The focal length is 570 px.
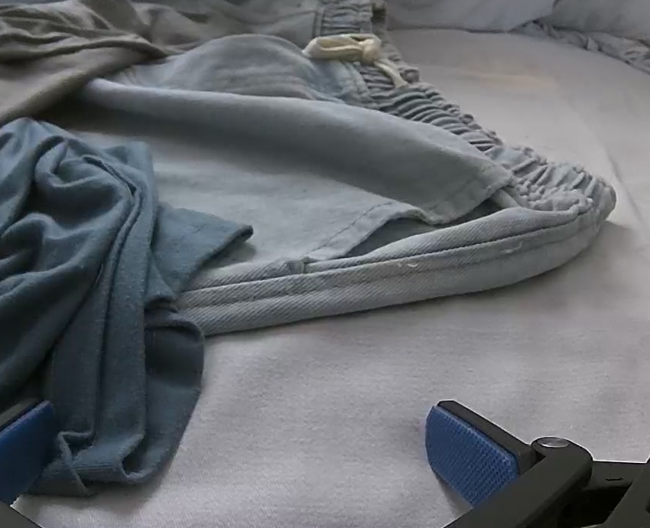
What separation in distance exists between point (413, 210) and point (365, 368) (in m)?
0.09

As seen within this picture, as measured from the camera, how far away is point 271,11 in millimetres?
484

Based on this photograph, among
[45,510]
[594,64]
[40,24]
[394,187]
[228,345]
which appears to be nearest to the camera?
[45,510]

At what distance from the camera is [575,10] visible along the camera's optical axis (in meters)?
0.71

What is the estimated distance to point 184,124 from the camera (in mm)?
281

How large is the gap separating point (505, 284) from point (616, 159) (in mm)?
213

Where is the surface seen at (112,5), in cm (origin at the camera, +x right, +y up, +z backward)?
(-16.0, 20.4, -39.7)

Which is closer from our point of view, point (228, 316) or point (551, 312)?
point (228, 316)

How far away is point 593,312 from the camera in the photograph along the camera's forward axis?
0.21 metres

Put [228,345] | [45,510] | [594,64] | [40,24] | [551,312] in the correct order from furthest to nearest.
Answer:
[594,64]
[40,24]
[551,312]
[228,345]
[45,510]

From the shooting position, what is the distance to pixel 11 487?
0.313 ft

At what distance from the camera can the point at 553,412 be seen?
162 mm

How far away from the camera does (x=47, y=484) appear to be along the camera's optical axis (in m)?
0.12

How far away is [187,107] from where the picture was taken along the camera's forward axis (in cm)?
27.9

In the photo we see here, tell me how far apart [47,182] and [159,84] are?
0.15 meters

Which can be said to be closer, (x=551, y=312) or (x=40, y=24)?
(x=551, y=312)

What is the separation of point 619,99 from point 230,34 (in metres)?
0.38

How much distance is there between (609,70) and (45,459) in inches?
28.01

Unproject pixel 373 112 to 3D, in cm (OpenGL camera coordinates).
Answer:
(2.4, 7.2, -27.1)

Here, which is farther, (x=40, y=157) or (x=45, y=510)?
(x=40, y=157)

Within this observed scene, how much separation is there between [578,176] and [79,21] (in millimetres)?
329

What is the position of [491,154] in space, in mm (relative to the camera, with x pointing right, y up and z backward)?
(86, 56, -284)

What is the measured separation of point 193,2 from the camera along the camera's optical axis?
0.49 metres
